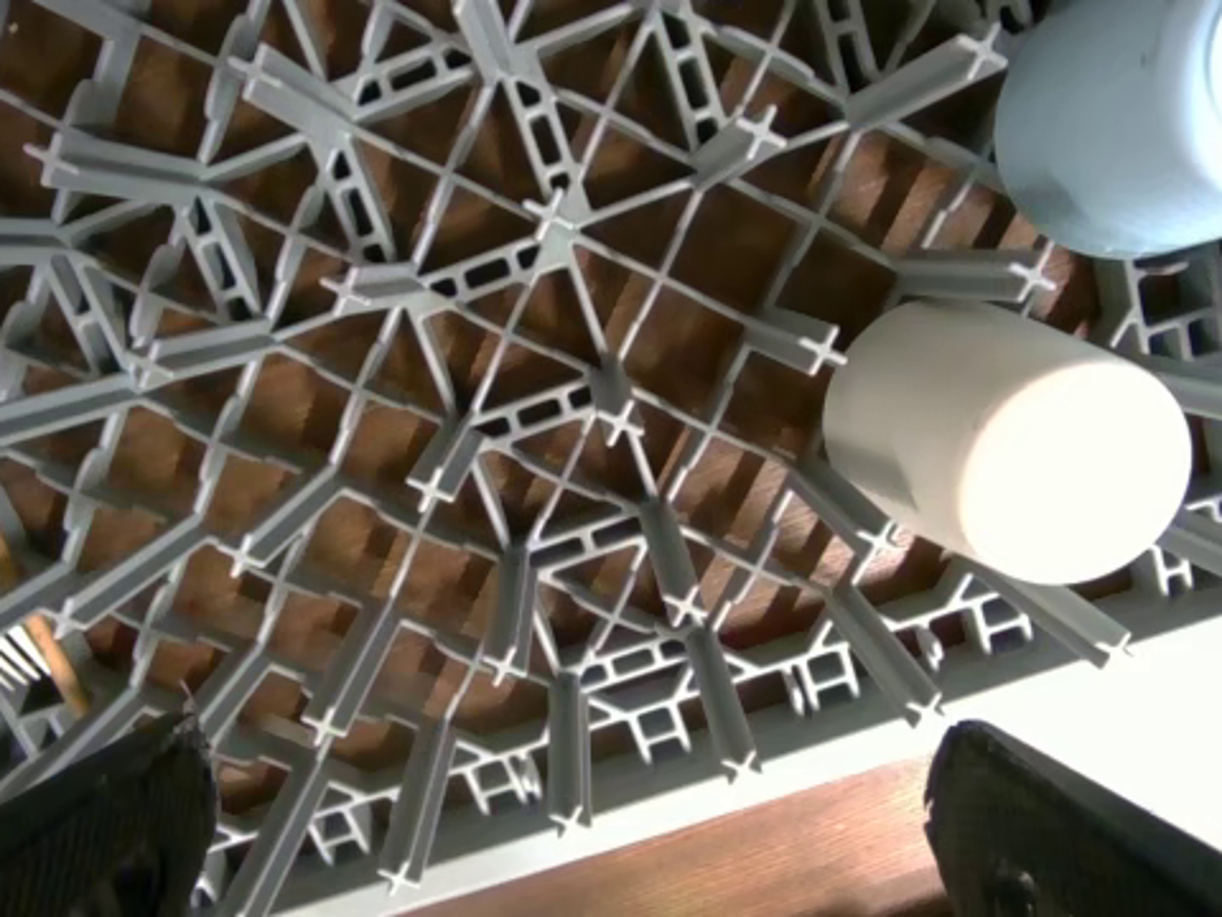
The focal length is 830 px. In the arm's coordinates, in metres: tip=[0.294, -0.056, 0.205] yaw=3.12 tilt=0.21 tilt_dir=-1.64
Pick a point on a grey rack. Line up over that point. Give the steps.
Grey rack: at (558, 217)
Going straight down, the gripper lands at: (569, 435)
Error right in the image ≈ -0.004 m
Error up in the image ≈ 0.073 m
Image right, in the arm's axes = (cos(yaw), sin(yaw)) = (cos(3.12), sin(3.12)) = (-1.000, 0.022)
Image up, in the arm's axes = (-sin(yaw), cos(yaw)) = (-0.022, -1.000)
Move = error right × image right + error up × image up = -0.004 × (-1.000, 0.022) + 0.073 × (-0.022, -1.000) = (0.002, -0.073) m
Target = tip + move = (0.294, -0.056) + (0.002, -0.073) = (0.296, -0.129) m
Distance to move = √(0.002² + (-0.073)²) = 0.073 m
Lined up to begin with (within 0.02 m)? 0.073 ≥ 0.02, so no
